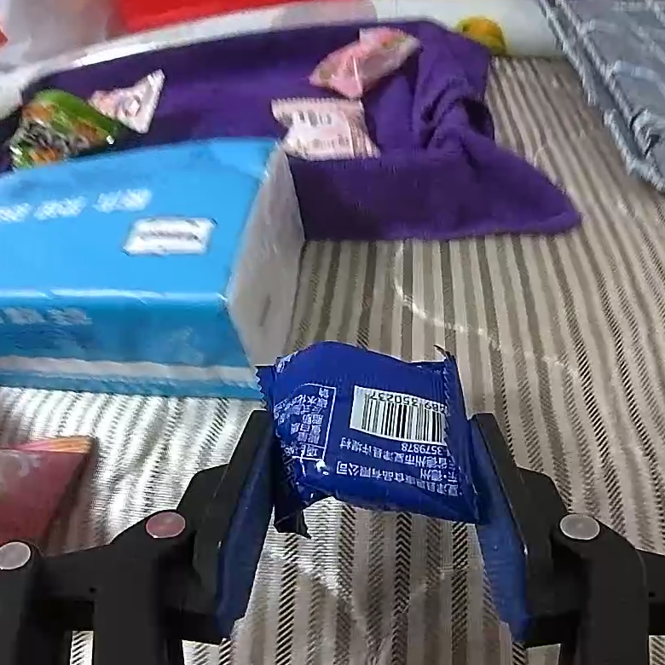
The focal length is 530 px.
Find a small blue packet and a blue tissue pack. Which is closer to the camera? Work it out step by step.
Small blue packet: pixel (373, 430), depth ~ 10.1 cm
Blue tissue pack: pixel (147, 268), depth ~ 14.2 cm
Comparison: 10.1 < 14.2
Answer: small blue packet
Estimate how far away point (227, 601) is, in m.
0.063
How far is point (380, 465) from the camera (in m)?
0.095
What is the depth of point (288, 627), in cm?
12.1
